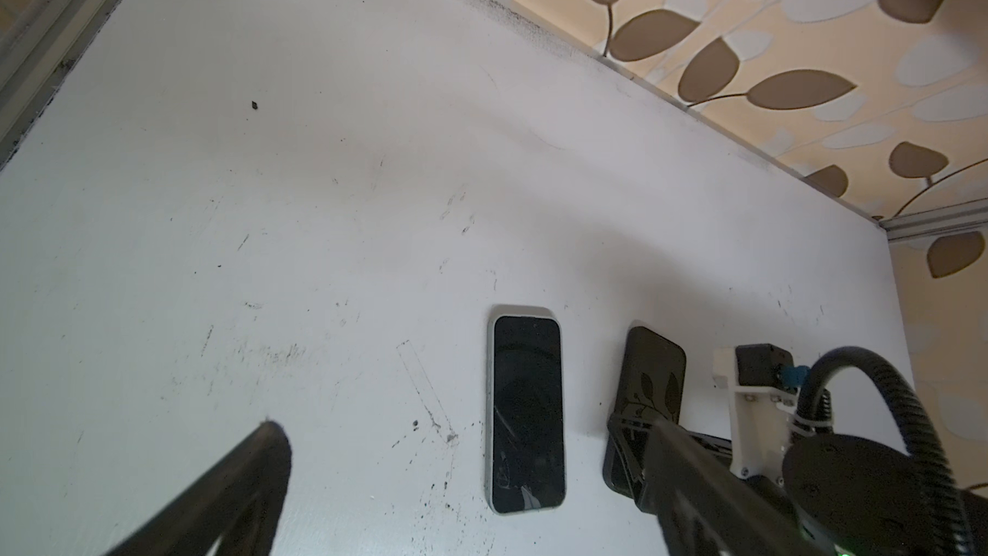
**Question:** Find: distance between gripper tips and the phone at (526, 414). Tell me briefly.
**Answer:** Around 0.25 metres, I'd say.

